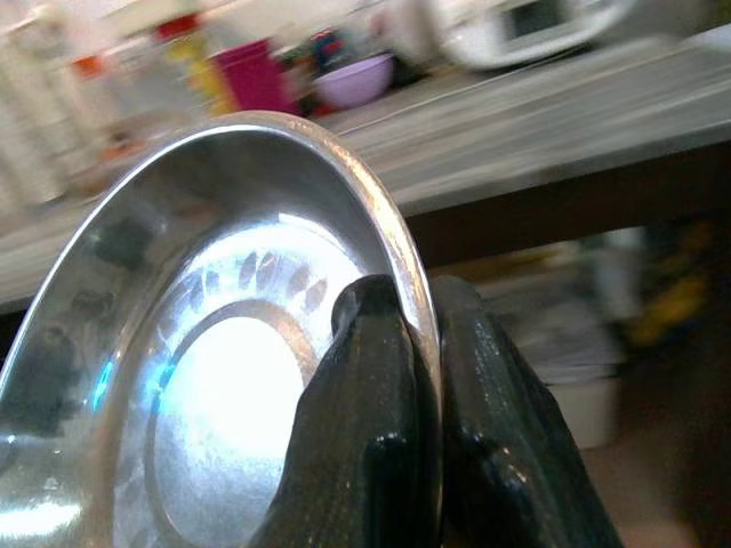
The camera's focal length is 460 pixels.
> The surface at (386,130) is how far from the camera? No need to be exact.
~0.64 m
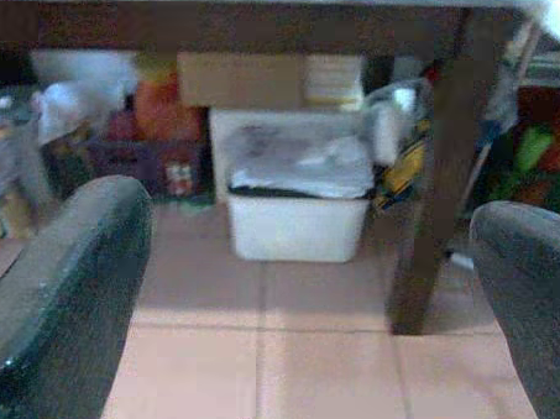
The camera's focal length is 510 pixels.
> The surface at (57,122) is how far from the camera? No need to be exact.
~1.23 m
